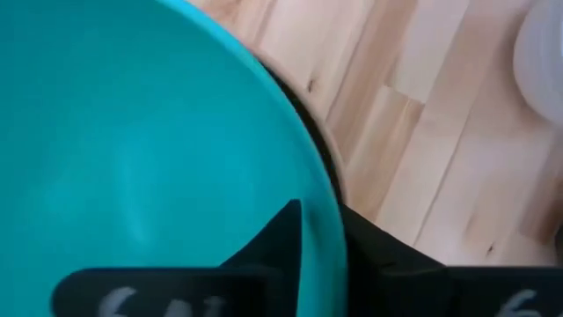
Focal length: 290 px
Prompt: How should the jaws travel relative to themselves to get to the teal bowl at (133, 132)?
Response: The teal bowl at (133, 132) is 82 mm left, 22 mm up and 35 mm forward.

